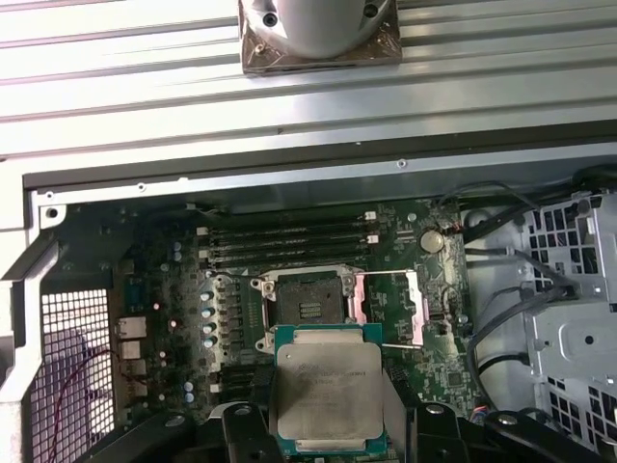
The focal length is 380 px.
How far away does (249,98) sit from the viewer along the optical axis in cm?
38.2

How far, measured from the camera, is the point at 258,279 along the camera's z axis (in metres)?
0.343

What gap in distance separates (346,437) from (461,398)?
223 mm

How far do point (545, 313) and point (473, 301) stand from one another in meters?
0.095

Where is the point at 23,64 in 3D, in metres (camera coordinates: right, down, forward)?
(-0.289, -0.175, 0.387)

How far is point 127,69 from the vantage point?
0.389 m

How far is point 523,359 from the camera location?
33.8 cm

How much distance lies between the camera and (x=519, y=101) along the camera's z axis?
36.6 cm

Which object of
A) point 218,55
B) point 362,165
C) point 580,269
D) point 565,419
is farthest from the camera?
point 218,55

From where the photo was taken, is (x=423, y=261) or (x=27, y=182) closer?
(x=27, y=182)

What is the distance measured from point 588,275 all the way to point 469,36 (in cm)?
25.2

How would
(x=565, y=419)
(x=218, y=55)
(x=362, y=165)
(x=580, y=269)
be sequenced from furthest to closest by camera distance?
1. (x=218, y=55)
2. (x=565, y=419)
3. (x=580, y=269)
4. (x=362, y=165)

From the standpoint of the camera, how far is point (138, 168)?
20.3 cm

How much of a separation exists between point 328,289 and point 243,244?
8.6 centimetres

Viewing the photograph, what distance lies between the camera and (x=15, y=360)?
21.1cm

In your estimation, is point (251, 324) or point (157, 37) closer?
point (251, 324)

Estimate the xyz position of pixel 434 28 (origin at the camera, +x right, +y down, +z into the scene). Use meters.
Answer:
(0.129, -0.208, 0.381)

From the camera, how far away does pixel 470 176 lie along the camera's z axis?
0.916 ft

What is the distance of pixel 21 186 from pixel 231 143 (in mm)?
203

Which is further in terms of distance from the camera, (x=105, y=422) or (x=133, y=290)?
(x=133, y=290)

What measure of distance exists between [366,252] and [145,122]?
0.837 feet

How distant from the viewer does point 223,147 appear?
37.9cm

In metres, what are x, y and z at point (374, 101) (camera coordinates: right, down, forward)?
(0.067, -0.132, 0.375)
